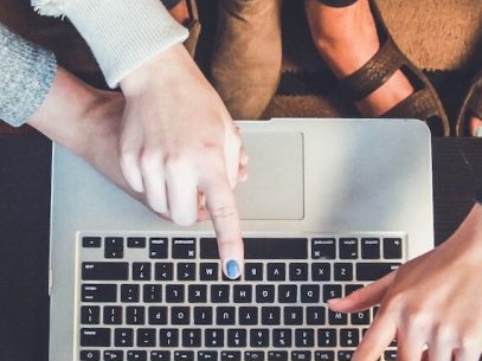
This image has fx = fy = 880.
(1) Does the laptop keyboard or the brown leather ankle boot at pixel (x=248, y=50) sit farther from the camera?
Solution: the brown leather ankle boot
